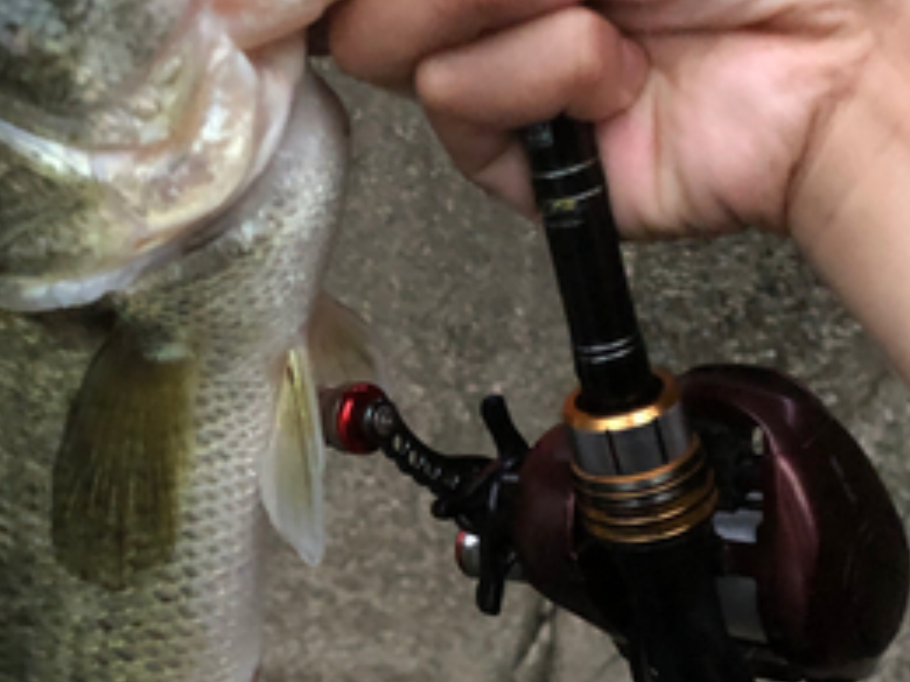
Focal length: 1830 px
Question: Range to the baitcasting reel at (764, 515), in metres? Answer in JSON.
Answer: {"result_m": 0.333}

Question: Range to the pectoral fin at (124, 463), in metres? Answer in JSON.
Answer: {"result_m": 0.363}

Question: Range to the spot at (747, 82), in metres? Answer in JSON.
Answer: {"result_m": 0.358}

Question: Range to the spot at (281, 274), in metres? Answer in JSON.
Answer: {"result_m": 0.354}

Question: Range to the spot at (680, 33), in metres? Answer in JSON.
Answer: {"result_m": 0.361}

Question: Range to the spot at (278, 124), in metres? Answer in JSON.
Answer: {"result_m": 0.339}

